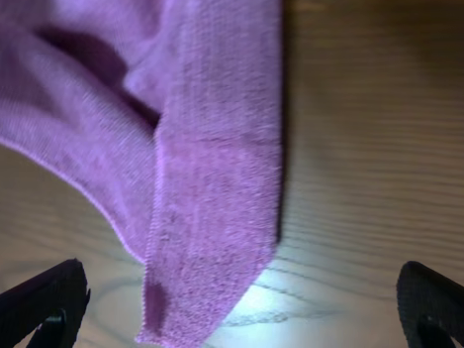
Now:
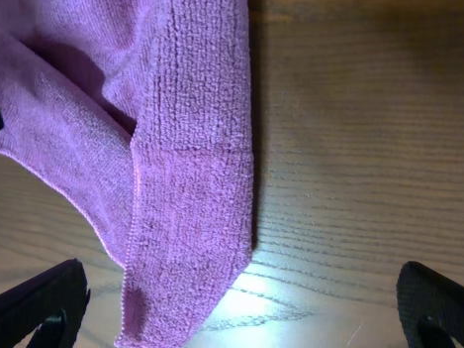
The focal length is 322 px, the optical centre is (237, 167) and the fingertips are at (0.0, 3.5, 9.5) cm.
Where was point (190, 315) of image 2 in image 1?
[212, 311]
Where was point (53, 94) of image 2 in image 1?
[71, 86]
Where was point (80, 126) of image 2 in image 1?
[99, 118]
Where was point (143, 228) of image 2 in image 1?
[165, 222]
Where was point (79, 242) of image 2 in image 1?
[98, 234]
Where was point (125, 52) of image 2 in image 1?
[150, 41]
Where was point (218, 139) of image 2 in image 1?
[246, 129]
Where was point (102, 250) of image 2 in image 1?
[121, 244]
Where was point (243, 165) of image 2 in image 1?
[271, 157]
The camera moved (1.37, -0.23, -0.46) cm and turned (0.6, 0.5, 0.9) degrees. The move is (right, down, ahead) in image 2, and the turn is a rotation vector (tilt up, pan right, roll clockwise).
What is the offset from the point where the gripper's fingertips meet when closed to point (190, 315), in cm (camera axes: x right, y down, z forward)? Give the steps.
Same point in image 1: (212, 311)
Lens distortion: small
With the camera's turn undone = (212, 311) rotated by (-0.6, -0.5, -0.9) degrees = (211, 316)
Shift in x = 211 - 190 = 21 px
Pixels from centre = 211 - 237 = -26 px
Depth = (focal length * move right - pixels from centre * move ahead) / shift = (322 * 1.37 - (-26) * (-0.46)) / 21 = (441.14 - 11.96) / 21 = 429.18 / 21 = 20.4 cm
Right of the camera = (x - centre x) * depth / focal length = (190 - 237) * 20.4 / 322 = -3.0 cm
Down from the camera = (y - centre y) * depth / focal length = (315 - 167) * 20.4 / 322 = 9.4 cm
Offset = (right, down, depth) - fingertips = (-3.0, 9.4, 20.4) - (0.0, 3.5, 9.5) = (-3.0, 5.9, 10.9) cm
If I closed now, would that point be between the fingertips? no
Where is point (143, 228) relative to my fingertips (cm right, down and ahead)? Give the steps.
Same point in image 1: (165, 222)
Lens distortion: small
With the camera's turn undone = (165, 222) rotated by (-0.6, -0.5, -0.9) degrees = (163, 227)
Shift in x = 163 - 143 = 20 px
Pixels from centre = 163 - 237 = -74 px
Depth = (focal length * move right - pixels from centre * move ahead) / shift = (322 * 1.37 - (-74) * (-0.46)) / 20 = (441.14 - 34.04) / 20 = 407.1 / 20 = 20.4 cm
Right of the camera = (x - centre x) * depth / focal length = (143 - 237) * 20.4 / 322 = -6.0 cm
Down from the camera = (y - centre y) * depth / focal length = (228 - 167) * 20.4 / 322 = 3.9 cm
Offset = (right, down, depth) - fingertips = (-6.0, 3.9, 20.4) - (0.0, 3.5, 9.5) = (-6.0, 0.4, 10.9) cm
If I closed now, would that point be between the fingertips? no
